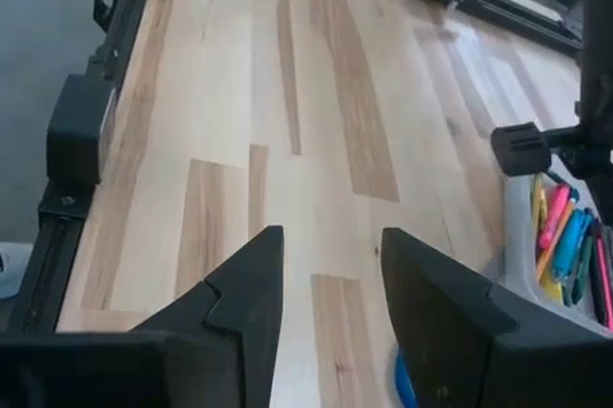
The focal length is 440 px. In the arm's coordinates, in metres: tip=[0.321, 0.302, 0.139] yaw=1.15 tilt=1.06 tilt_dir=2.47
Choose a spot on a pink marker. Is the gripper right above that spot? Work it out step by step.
Pink marker: pixel (562, 191)
Where the gripper would land: (189, 373)
Error right in the picture ~ 0.359 m
Error up in the picture ~ 0.202 m
Picture right, in the arm's axes = (cos(yaw), sin(yaw)) = (cos(1.15), sin(1.15)) = (0.408, 0.913)
Picture up, in the arm's axes = (-sin(yaw), cos(yaw)) = (-0.913, 0.408)
Move = error right * picture right + error up * picture up = 0.359 * (0.408, 0.913) + 0.202 * (-0.913, 0.408) = (-0.038, 0.410) m
Goal = tip + move = (0.321, 0.302) + (-0.038, 0.410) = (0.283, 0.712) m
Length of the move = sqrt((-0.038)**2 + 0.410**2) = 0.412 m
Lined up (within 0.02 m)? 0.412 >= 0.02, so no
